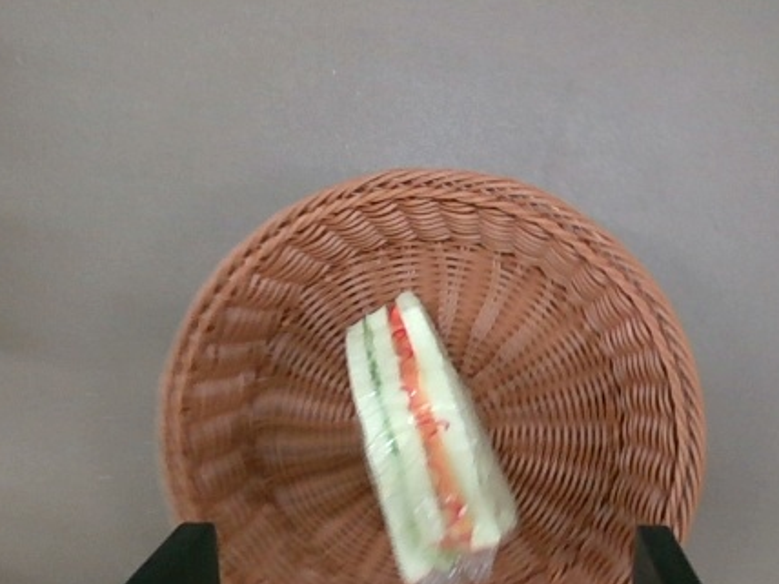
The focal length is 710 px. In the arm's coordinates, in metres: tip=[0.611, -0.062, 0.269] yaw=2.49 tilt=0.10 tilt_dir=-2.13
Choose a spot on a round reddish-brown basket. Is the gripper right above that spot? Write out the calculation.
Round reddish-brown basket: at (561, 335)
Spot straight below the gripper: (461, 385)
Offset right in the image ≈ 0.056 m
Offset up in the image ≈ 0.019 m
Image right, in the arm's axes = (cos(yaw), sin(yaw)) = (cos(2.49), sin(2.49)) = (-0.795, 0.606)
Image up, in the arm's axes = (-sin(yaw), cos(yaw)) = (-0.606, -0.795)
Move = offset right × image right + offset up × image up = 0.056 × (-0.795, 0.606) + 0.019 × (-0.606, -0.795) = (-0.056, 0.019) m
New position = tip + move = (0.611, -0.062) + (-0.056, 0.019) = (0.555, -0.043) m
Length of the move = √((-0.056)² + 0.019²) = 0.059 m
Lined up (within 0.02 m)? 0.059 ≥ 0.02, so no
